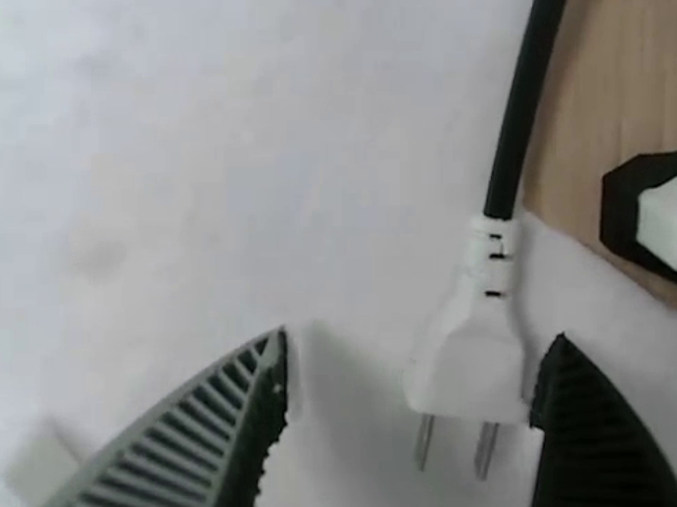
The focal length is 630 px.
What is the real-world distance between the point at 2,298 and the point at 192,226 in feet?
0.147

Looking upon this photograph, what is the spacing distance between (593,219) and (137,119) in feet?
0.290

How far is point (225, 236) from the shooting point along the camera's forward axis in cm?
12.3

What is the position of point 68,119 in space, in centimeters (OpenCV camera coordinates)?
(-5.0, -2.5, 11.3)

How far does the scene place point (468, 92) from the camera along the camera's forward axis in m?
0.110

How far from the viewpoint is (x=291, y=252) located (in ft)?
0.406

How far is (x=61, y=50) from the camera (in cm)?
10.8

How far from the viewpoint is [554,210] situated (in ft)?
0.398

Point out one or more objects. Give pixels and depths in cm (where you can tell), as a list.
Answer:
- black cord (534, 77)
- white two-prong plug (472, 358): 12.8 cm

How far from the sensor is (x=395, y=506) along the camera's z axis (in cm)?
15.1

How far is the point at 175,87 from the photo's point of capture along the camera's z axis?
11.1 cm

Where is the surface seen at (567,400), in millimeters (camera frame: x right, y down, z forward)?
(38, 24, 107)

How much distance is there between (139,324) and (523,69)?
0.090 m

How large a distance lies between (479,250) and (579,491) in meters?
0.046

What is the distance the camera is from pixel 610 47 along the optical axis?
110 millimetres
